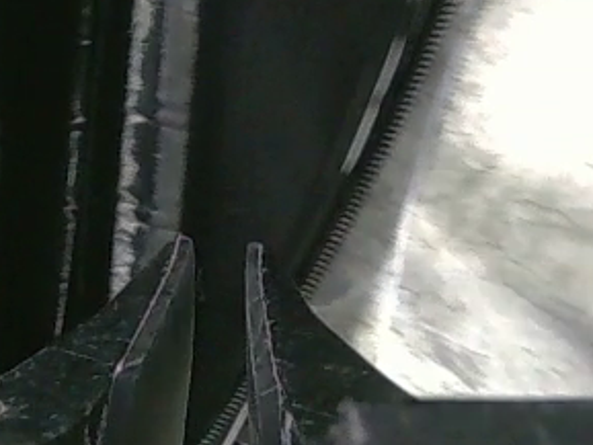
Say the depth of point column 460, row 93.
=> Roughly 16.9cm
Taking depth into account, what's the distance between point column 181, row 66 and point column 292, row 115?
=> Roughly 2.9cm
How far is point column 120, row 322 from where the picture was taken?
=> Roughly 10.2cm
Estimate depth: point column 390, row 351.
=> Roughly 19.6cm
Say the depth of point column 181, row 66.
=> Roughly 19.1cm
